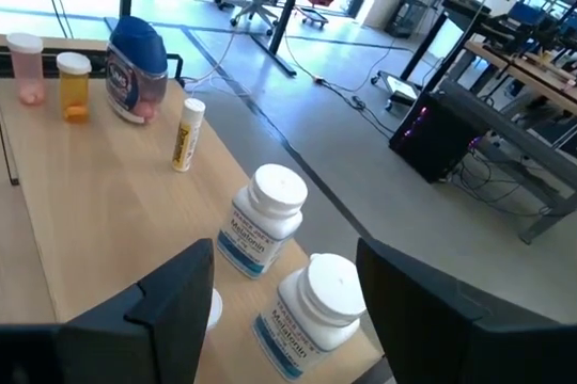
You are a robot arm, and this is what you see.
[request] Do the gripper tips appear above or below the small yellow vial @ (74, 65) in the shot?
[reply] In the shot, the gripper tips are below the small yellow vial @ (74, 65).
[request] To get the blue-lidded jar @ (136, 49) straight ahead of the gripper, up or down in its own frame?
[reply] For pointing at the blue-lidded jar @ (136, 49), the required vertical shift in the gripper frame is up.
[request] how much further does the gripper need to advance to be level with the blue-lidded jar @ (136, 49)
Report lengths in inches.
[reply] To be level with the blue-lidded jar @ (136, 49), the gripper must still advance 9.4 inches.
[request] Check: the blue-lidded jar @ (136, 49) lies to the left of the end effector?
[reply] Yes.
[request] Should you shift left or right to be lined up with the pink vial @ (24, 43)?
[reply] The pink vial @ (24, 43) lies to the gripper's left.
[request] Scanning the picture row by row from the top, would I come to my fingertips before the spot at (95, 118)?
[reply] No.
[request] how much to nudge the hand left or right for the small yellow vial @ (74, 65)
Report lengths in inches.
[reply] Lining my fingers up with the small yellow vial @ (74, 65) takes a sideways move of 6.8 inches to the left.
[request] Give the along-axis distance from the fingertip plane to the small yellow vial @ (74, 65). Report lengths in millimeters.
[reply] Only counting the approach direction, the small yellow vial @ (74, 65) is forward of the fingertip plane by 225 millimeters.
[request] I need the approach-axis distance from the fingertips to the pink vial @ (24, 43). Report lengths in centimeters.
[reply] The approach-axis offset between the TCP and the pink vial @ (24, 43) is 22.7 centimeters.
